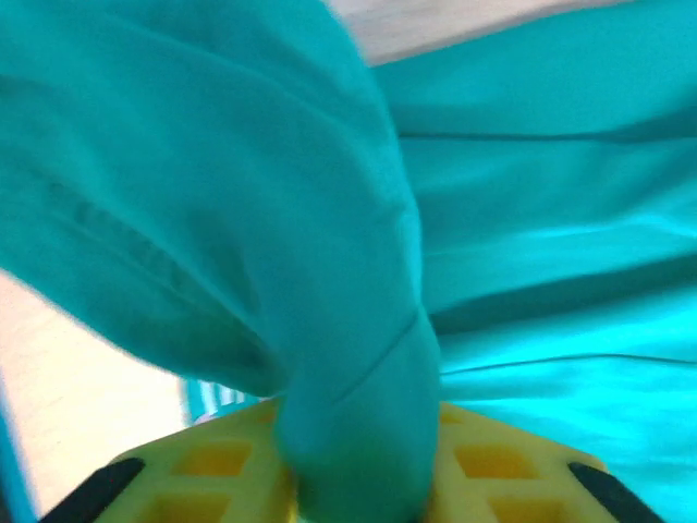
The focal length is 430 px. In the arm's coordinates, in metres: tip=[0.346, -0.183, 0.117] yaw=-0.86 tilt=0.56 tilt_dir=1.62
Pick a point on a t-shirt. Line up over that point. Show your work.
T-shirt: pixel (523, 218)
Where the gripper would land: (455, 315)
Gap right in the image: about 0.025 m
Gap up in the image: about 0.041 m
Image right, in the arm's axes = (cos(yaw), sin(yaw)) = (cos(-0.86), sin(-0.86)) = (0.652, -0.758)
Image up, in the arm's axes = (-sin(yaw), cos(yaw)) = (0.758, 0.652)
Move = gap right * image right + gap up * image up = 0.025 * (0.652, -0.758) + 0.041 * (0.758, 0.652) = (0.047, 0.008) m
Target = tip + move = (0.346, -0.183) + (0.047, 0.008) = (0.393, -0.175) m
Distance to move = sqrt(0.047^2 + 0.008^2) = 0.048 m
Lined up to begin with (within 0.02 m)? 0.048 >= 0.02, so no
